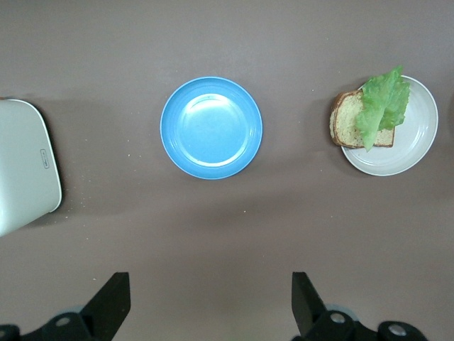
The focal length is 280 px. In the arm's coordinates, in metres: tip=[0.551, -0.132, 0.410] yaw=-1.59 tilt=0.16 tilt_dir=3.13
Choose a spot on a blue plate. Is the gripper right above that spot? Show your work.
Blue plate: pixel (211, 128)
Going straight down, the gripper lands at: (223, 154)
Gap right in the image ≈ -0.023 m
Gap up in the image ≈ 0.053 m
Image right, in the arm's axes = (cos(yaw), sin(yaw)) = (cos(-1.59), sin(-1.59)) = (-0.019, -1.000)
Image up, in the arm's axes = (-sin(yaw), cos(yaw)) = (1.000, -0.019)
Move = gap right × image right + gap up × image up = -0.023 × (-0.019, -1.000) + 0.053 × (1.000, -0.019) = (0.053, 0.022) m
Goal = tip + move = (0.551, -0.132) + (0.053, 0.022) = (0.604, -0.110) m
Distance to move = √(0.053² + 0.022²) = 0.057 m
Lined up (within 0.02 m)? 0.057 ≥ 0.02, so no
